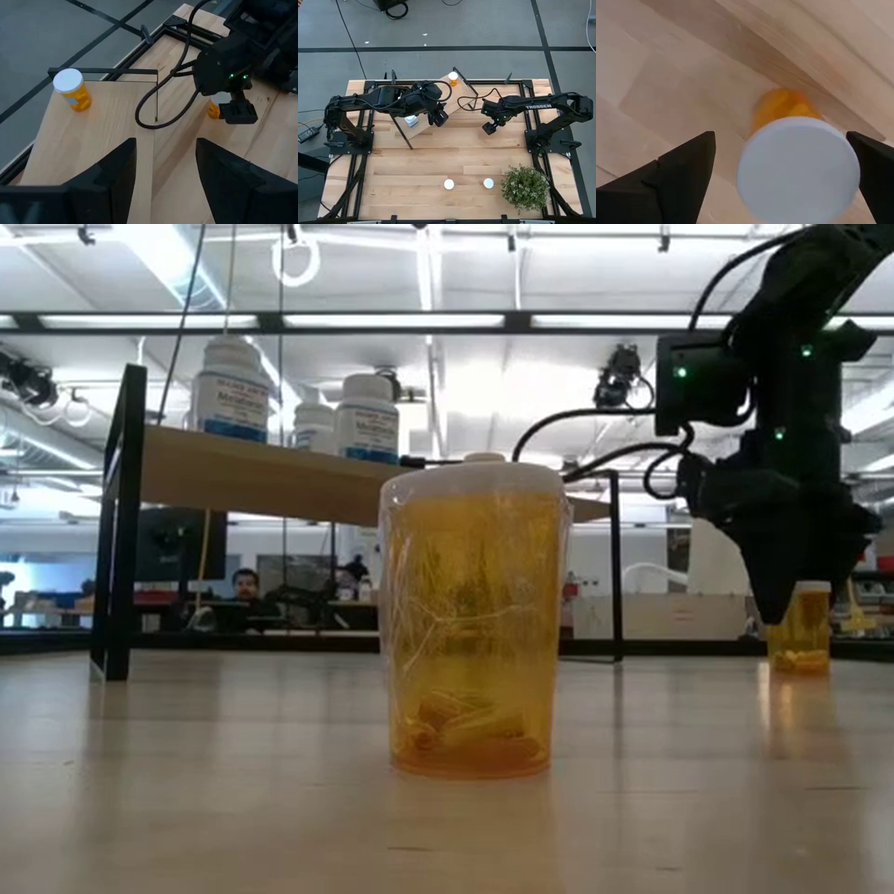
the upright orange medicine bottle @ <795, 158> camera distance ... 3 inches.
